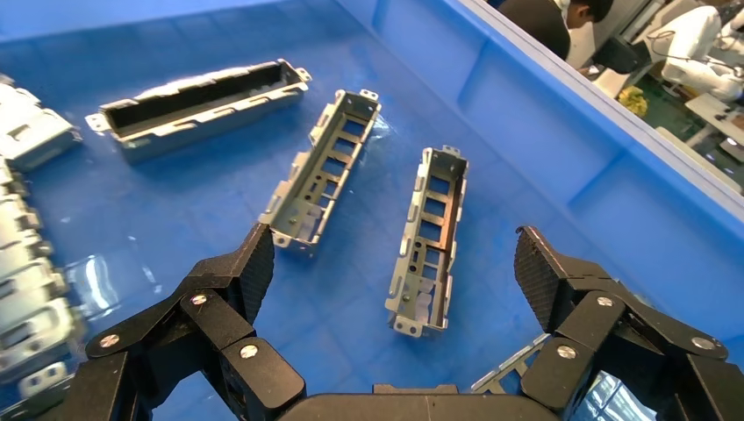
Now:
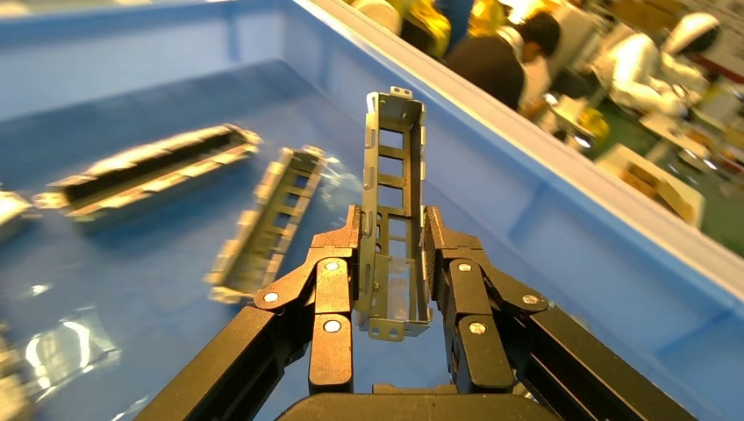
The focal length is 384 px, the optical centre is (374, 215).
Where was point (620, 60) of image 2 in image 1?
[678, 32]
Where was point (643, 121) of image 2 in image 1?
[688, 103]
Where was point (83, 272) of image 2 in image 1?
[128, 201]
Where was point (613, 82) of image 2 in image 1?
[668, 55]
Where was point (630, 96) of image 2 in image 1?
[683, 73]
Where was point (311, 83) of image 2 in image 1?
[364, 24]
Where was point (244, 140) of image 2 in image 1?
[294, 77]
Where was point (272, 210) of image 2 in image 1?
[323, 155]
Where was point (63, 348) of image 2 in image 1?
[110, 277]
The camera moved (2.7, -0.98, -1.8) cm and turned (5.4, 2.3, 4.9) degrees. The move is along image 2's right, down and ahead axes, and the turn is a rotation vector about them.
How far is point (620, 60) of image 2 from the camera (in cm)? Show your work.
Same point in image 1: (678, 32)
Lens distortion: small
Corrected for the turn = (678, 32) rotated by (-5.4, -2.3, -4.9) degrees = (628, 57)
Parallax in x = 628 - 620 = 8 px, too small to triangulate
Estimated depth ≈ 201.6 cm
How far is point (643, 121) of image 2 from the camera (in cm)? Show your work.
Same point in image 1: (688, 103)
Lens distortion: small
Corrected for the turn = (688, 103) rotated by (-5.4, -2.3, -4.9) degrees = (647, 120)
Parallax in x = 647 - 643 = 4 px, too small to triangulate
Estimated depth ≈ 379.6 cm
